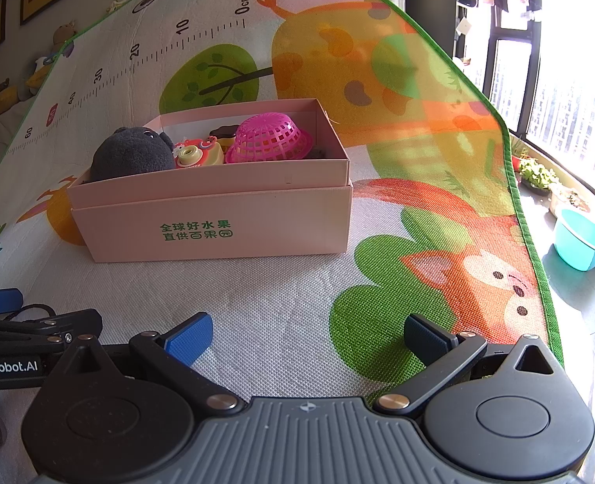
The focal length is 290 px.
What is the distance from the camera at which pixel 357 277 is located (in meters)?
0.18

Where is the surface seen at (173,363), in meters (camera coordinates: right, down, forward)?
(-0.034, 0.033, 0.070)

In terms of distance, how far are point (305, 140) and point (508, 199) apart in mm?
228

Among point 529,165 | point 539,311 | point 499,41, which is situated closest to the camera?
point 539,311

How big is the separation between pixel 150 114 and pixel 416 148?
0.39 metres

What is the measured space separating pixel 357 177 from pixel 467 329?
199mm

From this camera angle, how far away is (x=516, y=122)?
1929 mm

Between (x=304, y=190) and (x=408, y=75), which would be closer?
(x=304, y=190)

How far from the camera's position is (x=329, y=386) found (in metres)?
0.12

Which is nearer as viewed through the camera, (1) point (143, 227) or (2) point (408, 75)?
(1) point (143, 227)

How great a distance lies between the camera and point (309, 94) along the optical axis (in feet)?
1.13

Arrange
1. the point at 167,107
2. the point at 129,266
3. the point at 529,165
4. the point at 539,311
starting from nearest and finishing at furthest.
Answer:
1. the point at 539,311
2. the point at 129,266
3. the point at 167,107
4. the point at 529,165

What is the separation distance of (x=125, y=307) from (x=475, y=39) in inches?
142.28

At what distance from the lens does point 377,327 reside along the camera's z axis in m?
0.15

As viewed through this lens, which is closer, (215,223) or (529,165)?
(215,223)

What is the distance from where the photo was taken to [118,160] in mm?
162

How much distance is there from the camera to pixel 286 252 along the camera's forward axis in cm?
19.3

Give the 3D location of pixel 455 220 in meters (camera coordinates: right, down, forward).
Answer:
(0.140, -0.020, 0.232)

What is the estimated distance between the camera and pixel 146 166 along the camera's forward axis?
169 millimetres

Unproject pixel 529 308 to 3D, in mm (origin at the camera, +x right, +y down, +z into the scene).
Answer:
(158, 45, 150)

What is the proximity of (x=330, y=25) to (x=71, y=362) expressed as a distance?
449 millimetres

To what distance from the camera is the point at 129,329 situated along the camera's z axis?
149 millimetres

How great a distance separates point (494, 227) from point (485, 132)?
7.11 inches
